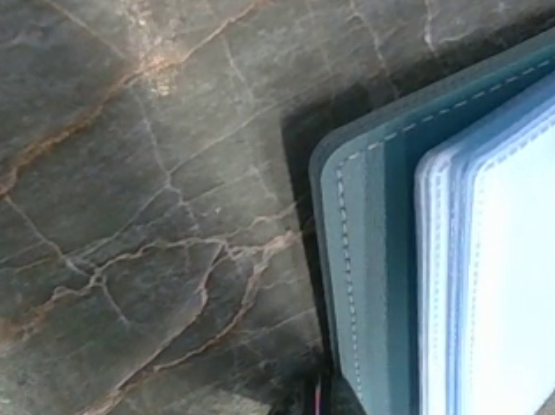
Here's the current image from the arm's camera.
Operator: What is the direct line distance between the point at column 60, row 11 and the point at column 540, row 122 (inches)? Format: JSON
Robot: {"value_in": 2.6}
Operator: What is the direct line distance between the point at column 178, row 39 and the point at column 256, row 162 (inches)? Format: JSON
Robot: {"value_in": 0.9}
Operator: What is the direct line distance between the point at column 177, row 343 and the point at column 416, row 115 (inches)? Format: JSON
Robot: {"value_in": 2.0}
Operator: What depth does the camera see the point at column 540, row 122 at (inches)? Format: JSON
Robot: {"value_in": 4.4}
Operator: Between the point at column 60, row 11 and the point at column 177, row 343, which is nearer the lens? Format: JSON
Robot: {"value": "point at column 60, row 11"}
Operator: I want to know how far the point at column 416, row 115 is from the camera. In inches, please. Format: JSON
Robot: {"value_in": 4.3}
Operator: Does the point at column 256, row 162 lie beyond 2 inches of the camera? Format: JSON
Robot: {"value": true}
